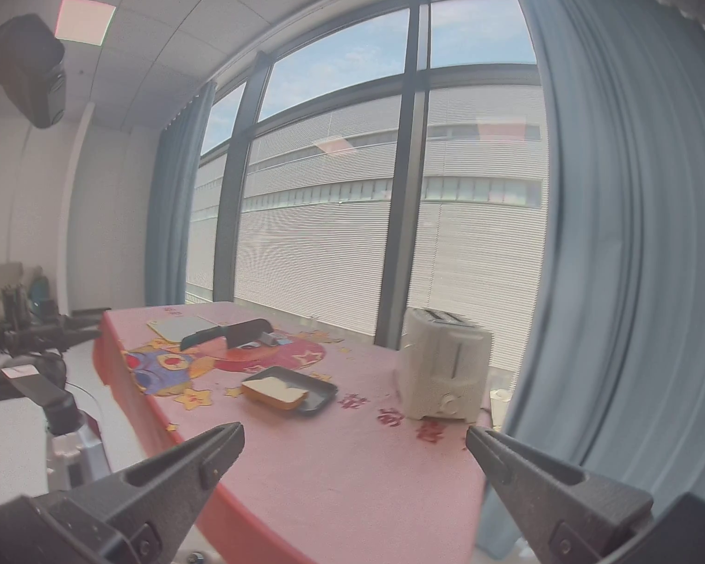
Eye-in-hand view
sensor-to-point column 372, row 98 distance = 1172 millimetres.
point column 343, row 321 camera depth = 1257 millimetres.
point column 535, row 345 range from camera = 599 millimetres.
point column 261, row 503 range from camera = 166 millimetres.
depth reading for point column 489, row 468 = 68 millimetres.
